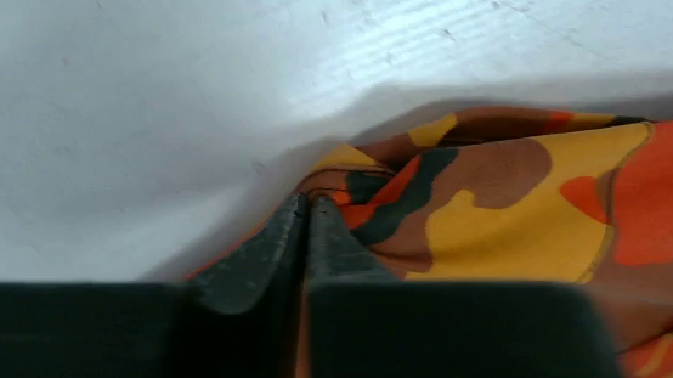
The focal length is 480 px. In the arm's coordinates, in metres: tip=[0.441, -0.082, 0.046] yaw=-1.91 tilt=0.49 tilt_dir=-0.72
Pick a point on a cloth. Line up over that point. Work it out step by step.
Cloth: at (608, 203)
Where the gripper would land: (299, 169)
Gap right in the picture ≈ 0.117 m
Gap up in the picture ≈ -0.017 m
Picture right, in the arm's axes = (cos(yaw), sin(yaw)) = (cos(-1.91), sin(-1.91)) = (-0.333, -0.943)
Picture up, in the arm's axes = (-sin(yaw), cos(yaw)) = (0.943, -0.333)
Move = gap right × picture right + gap up × picture up = 0.117 × (-0.333, -0.943) + (-0.017) × (0.943, -0.333) = (-0.055, -0.105) m
New position = tip + move = (0.441, -0.082) + (-0.055, -0.105) = (0.386, -0.187) m
Distance to move = √((-0.055)² + (-0.105)²) = 0.119 m
Lined up to begin with (within 0.02 m)? 0.119 ≥ 0.02, so no
